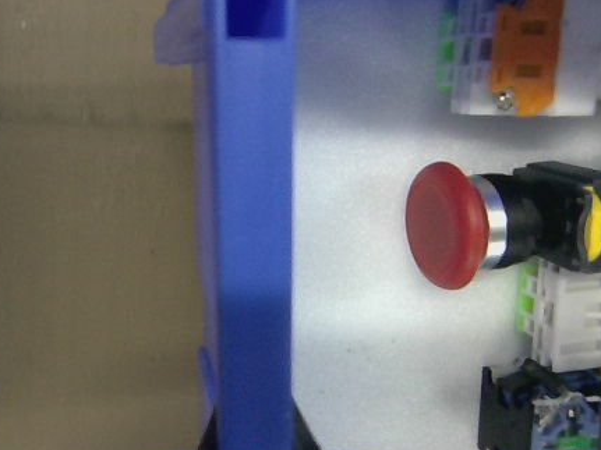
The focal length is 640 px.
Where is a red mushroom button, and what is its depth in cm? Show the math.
Position in the image: (451, 225)
Opposite edges: (447, 163), (447, 289)
Size in pixels = 289 - 163 = 126 px
True size ≈ 4.7 cm
Distance = focal length * true size / size in pixels = 640 * 4.7 / 126 = 23.9 cm
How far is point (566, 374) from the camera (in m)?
0.251
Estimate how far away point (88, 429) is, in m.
0.318
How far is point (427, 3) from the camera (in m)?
0.247
